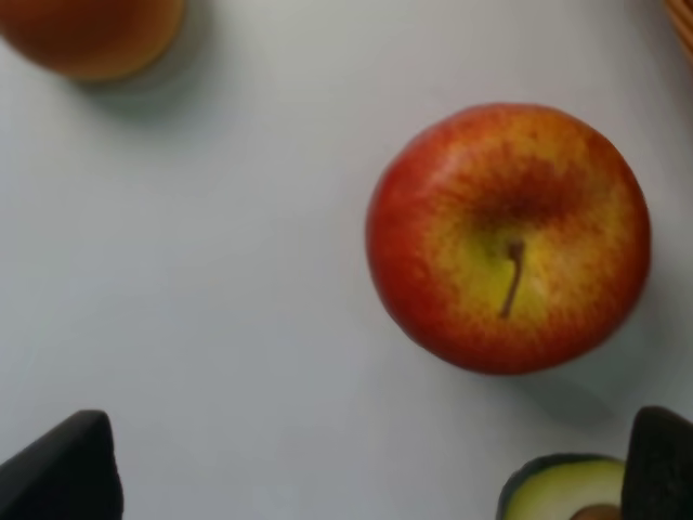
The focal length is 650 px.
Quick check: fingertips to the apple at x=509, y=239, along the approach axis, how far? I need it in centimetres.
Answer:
That'd be 5.8cm.
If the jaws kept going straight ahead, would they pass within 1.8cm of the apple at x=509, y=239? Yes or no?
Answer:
no
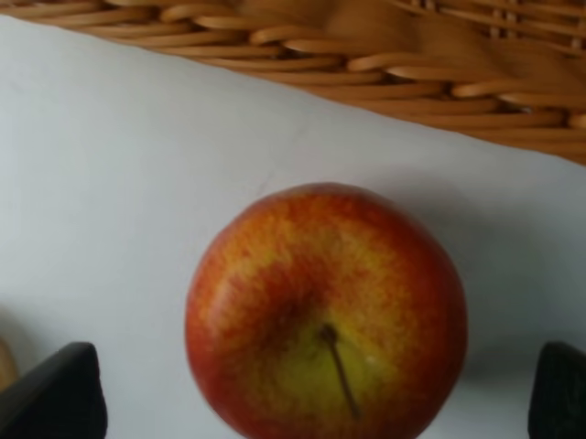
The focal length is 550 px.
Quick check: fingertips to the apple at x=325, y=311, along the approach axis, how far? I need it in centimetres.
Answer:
That'd be 1.8cm.
